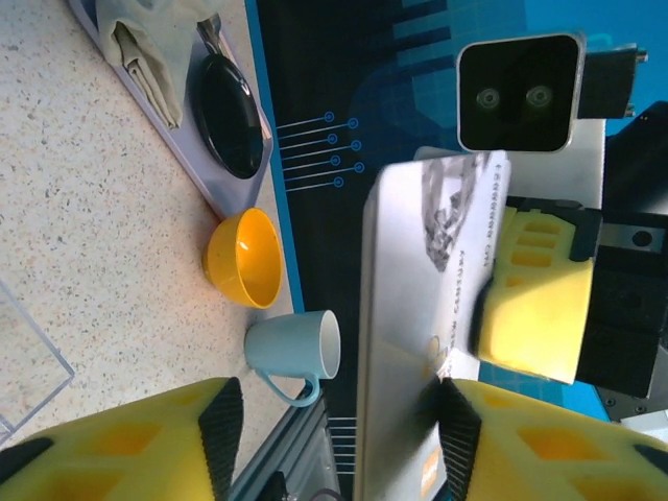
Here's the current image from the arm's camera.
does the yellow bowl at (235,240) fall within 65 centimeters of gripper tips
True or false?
true
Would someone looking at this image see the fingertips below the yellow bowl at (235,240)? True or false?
true
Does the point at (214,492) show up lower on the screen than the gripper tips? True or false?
true
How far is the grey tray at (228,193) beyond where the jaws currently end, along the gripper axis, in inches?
16.0 inches
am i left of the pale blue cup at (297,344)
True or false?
false
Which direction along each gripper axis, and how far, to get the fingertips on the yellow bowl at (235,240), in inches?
left 4.1 inches; down 4.1 inches; forward 11.7 inches
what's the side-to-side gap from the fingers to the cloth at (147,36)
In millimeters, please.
left 155 millimeters
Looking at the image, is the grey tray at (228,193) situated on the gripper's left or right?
left
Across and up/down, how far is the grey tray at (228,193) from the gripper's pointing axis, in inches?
left 5.5 inches; down 3.6 inches
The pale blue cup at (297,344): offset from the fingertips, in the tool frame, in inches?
left 1.9 inches; down 9.5 inches; forward 12.0 inches
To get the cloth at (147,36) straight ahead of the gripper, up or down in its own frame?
up
